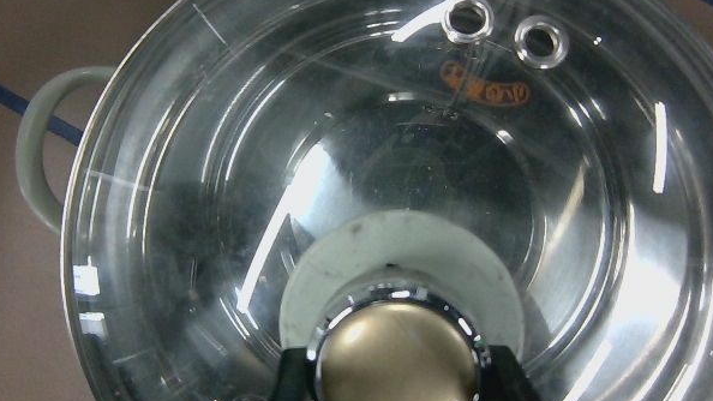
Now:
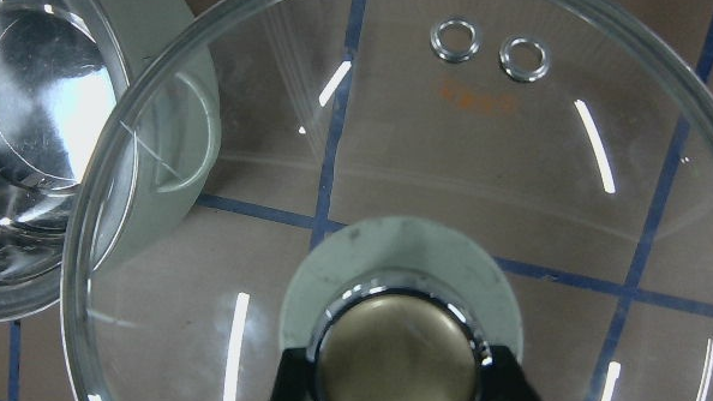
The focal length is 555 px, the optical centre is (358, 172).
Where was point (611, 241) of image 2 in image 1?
out of view
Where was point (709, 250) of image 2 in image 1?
out of view
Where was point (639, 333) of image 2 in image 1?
out of view
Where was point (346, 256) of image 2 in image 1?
moved
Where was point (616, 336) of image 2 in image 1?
out of view
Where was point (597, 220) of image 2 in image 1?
out of view
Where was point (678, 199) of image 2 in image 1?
out of view
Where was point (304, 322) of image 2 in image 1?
moved
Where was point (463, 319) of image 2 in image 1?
moved
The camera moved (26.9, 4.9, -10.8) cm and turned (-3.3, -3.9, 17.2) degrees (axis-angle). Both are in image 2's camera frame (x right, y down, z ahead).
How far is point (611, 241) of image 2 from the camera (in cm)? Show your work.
Same point in image 1: out of view, so can't triangulate
Estimated depth ≈ 39.6 cm
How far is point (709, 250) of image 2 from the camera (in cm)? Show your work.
Same point in image 1: out of view, so can't triangulate
Estimated depth ≈ 37.0 cm
